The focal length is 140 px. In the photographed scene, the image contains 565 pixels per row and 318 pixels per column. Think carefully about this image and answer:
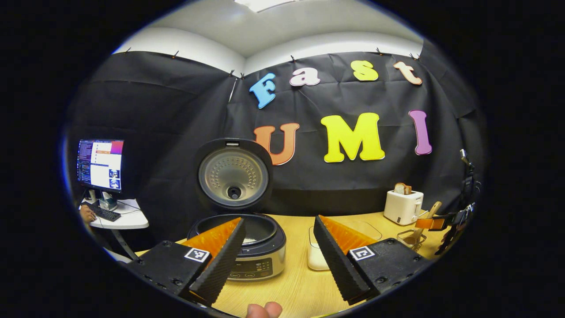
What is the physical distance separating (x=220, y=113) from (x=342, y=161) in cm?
96.3

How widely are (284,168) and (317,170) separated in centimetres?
19.6

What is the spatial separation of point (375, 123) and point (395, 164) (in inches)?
10.27

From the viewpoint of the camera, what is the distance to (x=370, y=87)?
0.586m

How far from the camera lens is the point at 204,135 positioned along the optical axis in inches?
35.04

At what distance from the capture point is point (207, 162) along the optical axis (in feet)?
1.055

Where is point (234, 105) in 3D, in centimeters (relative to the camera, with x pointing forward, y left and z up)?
(101.9, 37.9, 50.7)

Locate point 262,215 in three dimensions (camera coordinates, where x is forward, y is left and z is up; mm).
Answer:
(365, 51, -176)

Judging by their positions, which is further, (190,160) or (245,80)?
(245,80)

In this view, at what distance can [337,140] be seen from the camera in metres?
0.677

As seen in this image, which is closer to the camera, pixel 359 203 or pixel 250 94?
pixel 359 203

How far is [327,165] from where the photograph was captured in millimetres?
697

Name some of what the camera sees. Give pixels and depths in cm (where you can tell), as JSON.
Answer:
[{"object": "small desk", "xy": [121, 218]}, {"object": "monitor", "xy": [100, 164]}, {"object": "rice cooker", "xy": [251, 254], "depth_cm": 17.8}, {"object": "wooden table", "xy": [291, 282]}]

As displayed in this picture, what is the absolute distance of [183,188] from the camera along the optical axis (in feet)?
2.445

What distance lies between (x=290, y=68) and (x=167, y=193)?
4.358 ft

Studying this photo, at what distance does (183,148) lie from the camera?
2.538ft

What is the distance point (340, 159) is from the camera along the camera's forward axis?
2.188ft

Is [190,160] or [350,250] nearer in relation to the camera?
[350,250]
